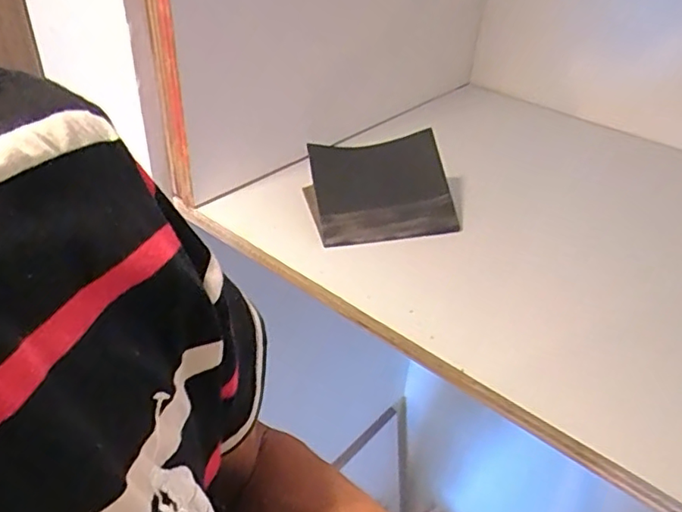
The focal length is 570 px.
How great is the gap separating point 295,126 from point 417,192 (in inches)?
5.38

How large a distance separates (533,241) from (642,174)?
15.49 inches

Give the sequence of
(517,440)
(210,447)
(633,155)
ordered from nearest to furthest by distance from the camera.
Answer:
(210,447) → (633,155) → (517,440)

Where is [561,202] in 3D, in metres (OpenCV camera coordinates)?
(0.424, -0.103, 1.091)

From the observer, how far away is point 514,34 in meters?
0.653

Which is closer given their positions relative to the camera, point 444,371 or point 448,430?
point 444,371

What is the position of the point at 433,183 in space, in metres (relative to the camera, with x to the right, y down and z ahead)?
(0.093, -0.072, 0.567)

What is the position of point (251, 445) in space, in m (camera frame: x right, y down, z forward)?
(-0.051, 0.110, 0.327)

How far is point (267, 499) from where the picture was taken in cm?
31.1

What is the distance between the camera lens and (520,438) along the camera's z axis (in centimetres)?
136.5

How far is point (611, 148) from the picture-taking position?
84.8 cm

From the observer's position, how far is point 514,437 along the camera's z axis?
4.515ft

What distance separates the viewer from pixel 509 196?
1272 mm

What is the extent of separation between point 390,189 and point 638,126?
418 mm

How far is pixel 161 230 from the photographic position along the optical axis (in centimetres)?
22.7

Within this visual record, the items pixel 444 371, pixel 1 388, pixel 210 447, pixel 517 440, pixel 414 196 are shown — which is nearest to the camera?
pixel 1 388

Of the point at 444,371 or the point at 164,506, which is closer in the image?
the point at 164,506

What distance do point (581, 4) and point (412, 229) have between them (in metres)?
0.240

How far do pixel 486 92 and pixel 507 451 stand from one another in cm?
91.5

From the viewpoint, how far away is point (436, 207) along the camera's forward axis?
56.2 cm

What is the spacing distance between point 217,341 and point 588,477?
127.2 cm

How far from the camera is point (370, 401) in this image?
1.287 metres

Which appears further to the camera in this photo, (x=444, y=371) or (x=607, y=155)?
(x=607, y=155)
